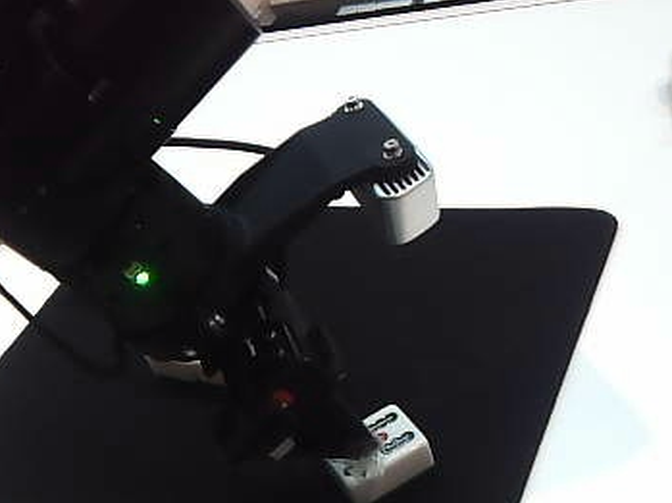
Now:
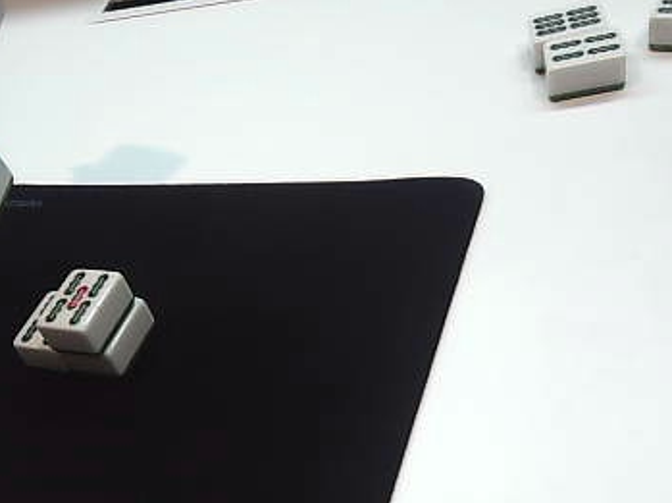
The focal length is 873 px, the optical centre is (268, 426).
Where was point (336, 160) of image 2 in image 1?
[464, 188]
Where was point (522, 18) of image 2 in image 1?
[664, 53]
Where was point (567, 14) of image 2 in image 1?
out of view
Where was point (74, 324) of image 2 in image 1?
hidden
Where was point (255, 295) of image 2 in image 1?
[378, 317]
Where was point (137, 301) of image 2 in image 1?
hidden
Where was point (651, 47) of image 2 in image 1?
out of view
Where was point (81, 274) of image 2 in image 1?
hidden
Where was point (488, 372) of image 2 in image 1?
[616, 406]
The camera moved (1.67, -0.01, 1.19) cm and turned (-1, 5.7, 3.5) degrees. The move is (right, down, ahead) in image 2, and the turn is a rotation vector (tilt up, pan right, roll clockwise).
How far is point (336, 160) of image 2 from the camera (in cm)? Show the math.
In image 1: (464, 188)
Lens distortion: small
With the camera's turn undone = (464, 188) rotated by (1, -5.7, -3.5) degrees = (360, 167)
Disparity in x = 360 − 336 = 24 px
Pixels from centre = 360 − 268 = 92 px
Depth = (focal length × move right − pixels from centre × move ahead) / disparity = (873 × 1.67 − 92 × 1.19) / 24 = (1457.91 − 109.48) / 24 = 1348.43 / 24 = 56.2 cm
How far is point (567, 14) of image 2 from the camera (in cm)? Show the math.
In image 1: out of view, so can't triangulate
Estimated depth ≈ 54.5 cm
